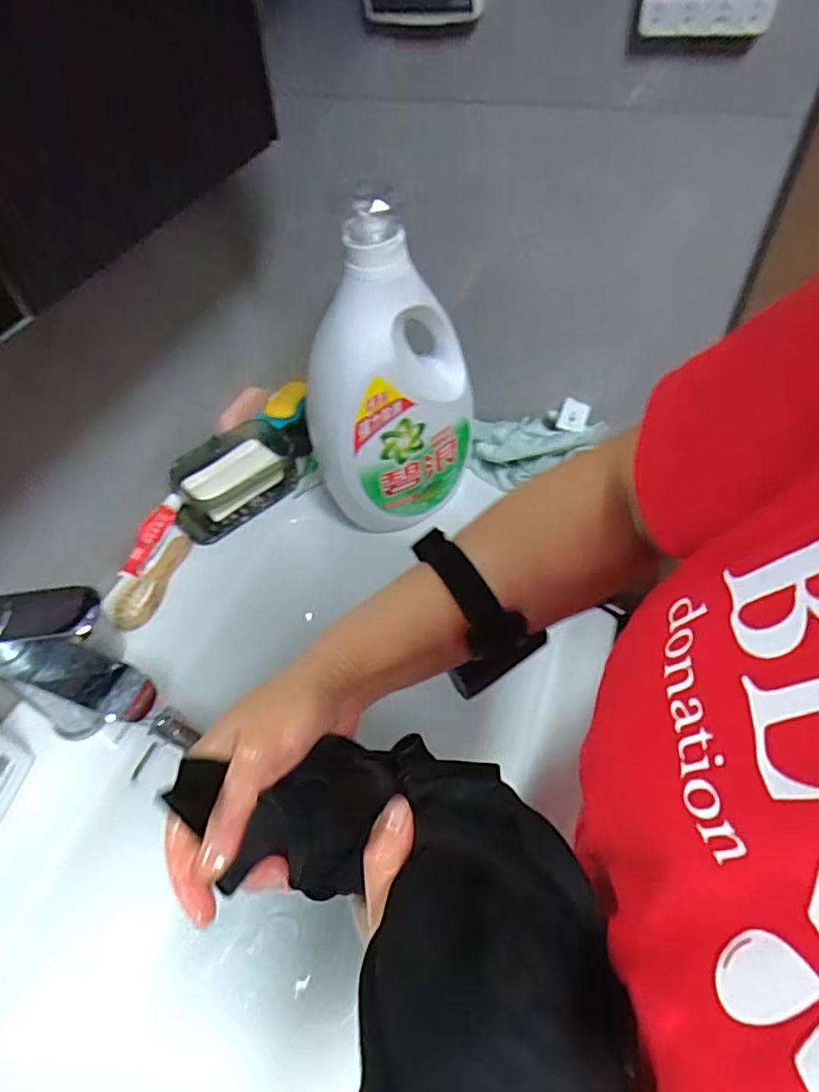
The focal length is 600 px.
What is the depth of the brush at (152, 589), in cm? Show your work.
Edge pixels: (184, 535), (115, 627)
Physical size across the line of sight ≈ 12.4 cm
Apparent size = √((184 - 115)² + (627 - 535)²) = 115 px
Depth = focal length · physical size / apparent size = 600 · 12.4 / 115 = 64.7 cm
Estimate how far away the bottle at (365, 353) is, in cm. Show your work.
Edge pixels: (382, 198), (382, 532)
Physical size across the line of sight ≈ 32.2 cm
Apparent size = 532 - 198 = 334 px
Depth = focal length · physical size / apparent size = 600 · 32.2 / 334 = 57.8 cm
